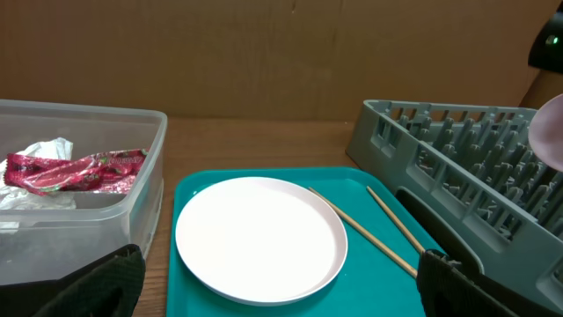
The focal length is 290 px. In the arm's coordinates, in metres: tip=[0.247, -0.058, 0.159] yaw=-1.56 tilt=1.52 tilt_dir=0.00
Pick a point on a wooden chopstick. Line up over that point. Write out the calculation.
Wooden chopstick: at (361, 229)
Where the gripper would land: below the picture
Error right in the picture ≈ 0.126 m
Error up in the picture ≈ 0.205 m
Picture right, in the arm's axes = (cos(yaw), sin(yaw)) = (cos(-1.56), sin(-1.56)) = (0.011, -1.000)
Picture up, in the arm's axes = (-sin(yaw), cos(yaw)) = (1.000, 0.011)
Move = error right × picture right + error up × picture up = 0.126 × (0.011, -1.000) + 0.205 × (1.000, 0.011) = (0.206, -0.124) m
New position = tip + move = (0.247, -0.058) + (0.206, -0.124) = (0.453, -0.182) m
Length of the move = √(0.206² + (-0.124)²) = 0.240 m
Lined up before moving (within 0.02 m)? 0.240 ≥ 0.02, so no
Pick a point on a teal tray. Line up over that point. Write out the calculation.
Teal tray: at (372, 290)
Where the gripper would land: below the picture
Error right in the picture ≈ 0.121 m
Error up in the picture ≈ 0.122 m
Picture right, in the arm's axes = (cos(yaw), sin(yaw)) = (cos(-1.56), sin(-1.56)) = (0.011, -1.000)
Picture up, in the arm's axes = (-sin(yaw), cos(yaw)) = (1.000, 0.011)
Move = error right × picture right + error up × picture up = 0.121 × (0.011, -1.000) + 0.122 × (1.000, 0.011) = (0.123, -0.120) m
New position = tip + move = (0.247, -0.058) + (0.123, -0.120) = (0.370, -0.178) m
Length of the move = √(0.123² + (-0.120)²) = 0.172 m
Lined up before moving (within 0.02 m)? 0.172 ≥ 0.02, so no
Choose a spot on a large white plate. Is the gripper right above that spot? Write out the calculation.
Large white plate: at (262, 241)
Where the gripper would land: below the picture
Error right in the picture ≈ 0.005 m
Error up in the picture ≈ 0.167 m
Picture right, in the arm's axes = (cos(yaw), sin(yaw)) = (cos(-1.56), sin(-1.56)) = (0.011, -1.000)
Picture up, in the arm's axes = (-sin(yaw), cos(yaw)) = (1.000, 0.011)
Move = error right × picture right + error up × picture up = 0.005 × (0.011, -1.000) + 0.167 × (1.000, 0.011) = (0.167, -0.003) m
New position = tip + move = (0.247, -0.058) + (0.167, -0.003) = (0.414, -0.061) m
Length of the move = √(0.167² + (-0.003)²) = 0.167 m
Lined up (within 0.02 m)? 0.167 ≥ 0.02, so no
